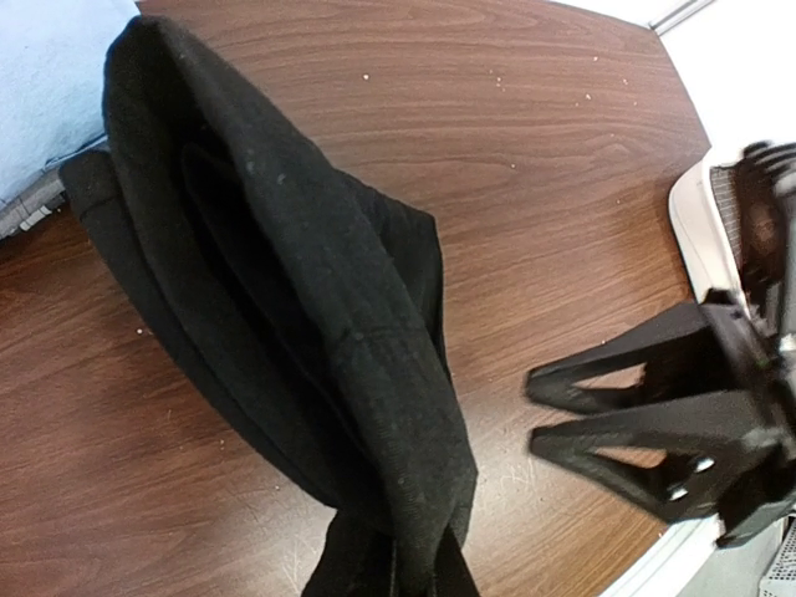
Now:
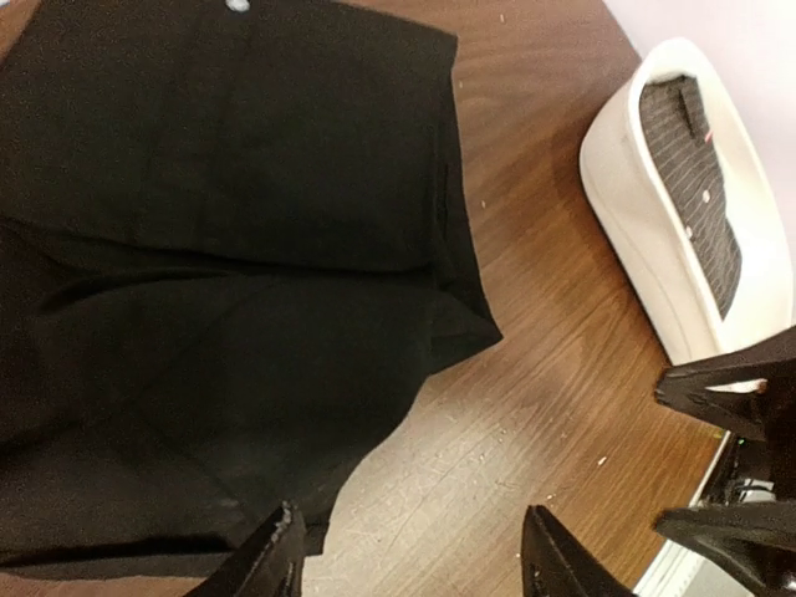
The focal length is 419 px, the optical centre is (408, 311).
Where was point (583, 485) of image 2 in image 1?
hidden
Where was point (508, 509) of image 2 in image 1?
hidden
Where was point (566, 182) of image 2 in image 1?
[660, 208]
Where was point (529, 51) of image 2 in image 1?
[647, 127]
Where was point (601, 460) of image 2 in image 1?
hidden
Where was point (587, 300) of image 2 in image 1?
[664, 281]
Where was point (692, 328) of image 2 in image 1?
hidden
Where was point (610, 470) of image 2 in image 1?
hidden
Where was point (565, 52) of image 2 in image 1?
[667, 134]
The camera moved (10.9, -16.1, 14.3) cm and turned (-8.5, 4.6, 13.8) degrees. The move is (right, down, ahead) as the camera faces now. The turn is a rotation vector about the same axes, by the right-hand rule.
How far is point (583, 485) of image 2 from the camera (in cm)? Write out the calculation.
Match in image 1: hidden, so can't triangulate
Depth by eye: about 29.2 cm
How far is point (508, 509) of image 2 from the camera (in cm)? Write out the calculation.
Match in image 1: hidden, so can't triangulate
Depth by eye: about 25.9 cm
